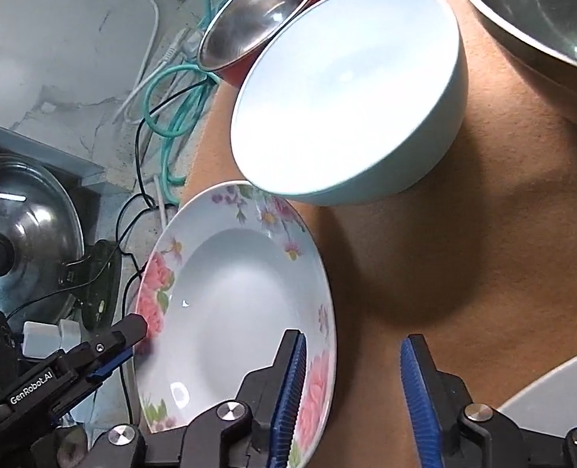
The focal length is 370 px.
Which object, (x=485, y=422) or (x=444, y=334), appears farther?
(x=444, y=334)

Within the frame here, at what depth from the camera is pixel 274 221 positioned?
0.183 metres

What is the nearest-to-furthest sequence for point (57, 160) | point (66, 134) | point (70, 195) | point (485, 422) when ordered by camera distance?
point (485, 422) → point (66, 134) → point (57, 160) → point (70, 195)

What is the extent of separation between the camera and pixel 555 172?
0.383 feet

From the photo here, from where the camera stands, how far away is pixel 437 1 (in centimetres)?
10.9

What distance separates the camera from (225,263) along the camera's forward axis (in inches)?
8.98

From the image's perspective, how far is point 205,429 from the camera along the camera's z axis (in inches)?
2.85

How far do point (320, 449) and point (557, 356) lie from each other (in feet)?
0.396

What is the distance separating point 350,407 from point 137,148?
1.338ft

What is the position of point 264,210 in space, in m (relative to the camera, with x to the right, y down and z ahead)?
(-0.013, -0.012, 0.189)

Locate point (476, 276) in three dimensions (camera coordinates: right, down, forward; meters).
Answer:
(0.075, 0.017, 0.132)

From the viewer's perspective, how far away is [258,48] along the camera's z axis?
18.3cm

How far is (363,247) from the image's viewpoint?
0.172 m

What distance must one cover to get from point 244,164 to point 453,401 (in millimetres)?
119

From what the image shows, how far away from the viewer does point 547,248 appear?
0.374 feet

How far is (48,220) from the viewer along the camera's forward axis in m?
0.503

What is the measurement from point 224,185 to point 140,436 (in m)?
0.156

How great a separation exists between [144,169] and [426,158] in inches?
16.74

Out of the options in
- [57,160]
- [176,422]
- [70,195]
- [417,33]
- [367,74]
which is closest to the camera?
[417,33]

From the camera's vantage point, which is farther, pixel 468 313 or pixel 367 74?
pixel 367 74

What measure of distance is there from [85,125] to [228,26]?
287mm

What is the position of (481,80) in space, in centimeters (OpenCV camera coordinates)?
(9.1, -7.7, 15.0)

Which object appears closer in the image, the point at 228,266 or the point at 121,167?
the point at 228,266
